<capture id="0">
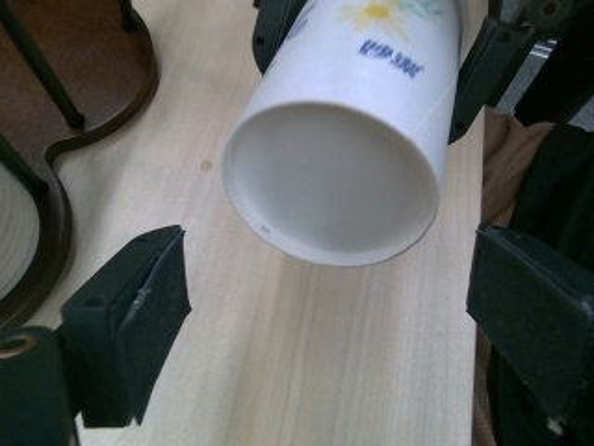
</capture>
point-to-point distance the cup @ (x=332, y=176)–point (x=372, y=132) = 1.6 centimeters
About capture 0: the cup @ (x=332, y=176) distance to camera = 9.6 centimeters
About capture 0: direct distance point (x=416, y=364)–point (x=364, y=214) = 11.6 centimeters
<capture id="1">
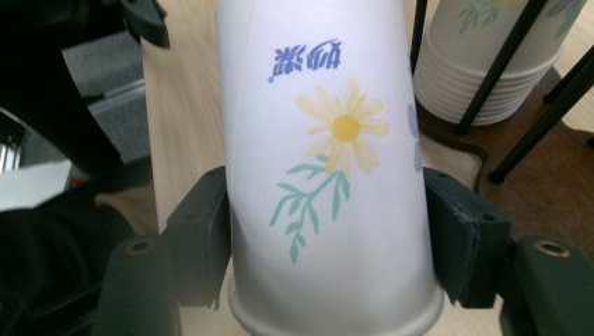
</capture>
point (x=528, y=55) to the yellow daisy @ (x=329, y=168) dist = 15.6 centimeters
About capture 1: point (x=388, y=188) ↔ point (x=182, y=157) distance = 20.8 centimeters
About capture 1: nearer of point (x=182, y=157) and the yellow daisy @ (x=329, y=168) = the yellow daisy @ (x=329, y=168)
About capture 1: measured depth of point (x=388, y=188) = 5.8 centimeters
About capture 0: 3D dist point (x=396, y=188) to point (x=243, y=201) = 4.1 centimeters
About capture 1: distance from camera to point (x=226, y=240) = 7.2 centimeters
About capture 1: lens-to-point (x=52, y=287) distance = 23.4 centimeters
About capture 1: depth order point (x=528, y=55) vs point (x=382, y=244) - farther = point (x=528, y=55)
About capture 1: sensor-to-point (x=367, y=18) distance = 6.0 centimeters
